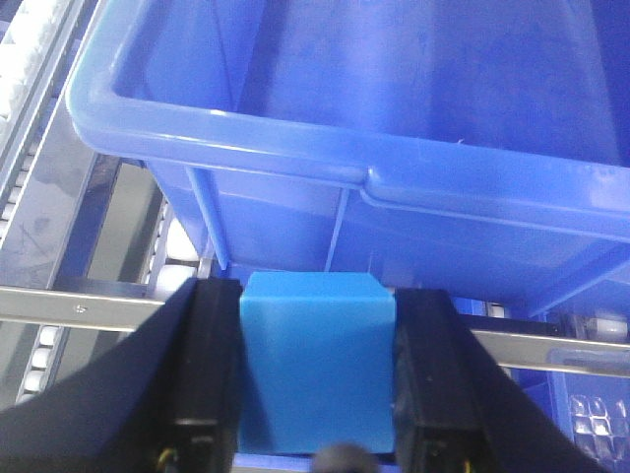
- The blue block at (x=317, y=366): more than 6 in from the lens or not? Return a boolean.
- False
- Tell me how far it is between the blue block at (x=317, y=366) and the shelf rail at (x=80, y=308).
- 9.4 in
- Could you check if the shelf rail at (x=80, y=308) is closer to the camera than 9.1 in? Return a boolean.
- False
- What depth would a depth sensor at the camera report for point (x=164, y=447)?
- 3.0 in
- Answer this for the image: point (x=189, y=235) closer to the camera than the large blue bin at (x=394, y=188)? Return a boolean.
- False
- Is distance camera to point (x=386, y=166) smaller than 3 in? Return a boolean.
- False
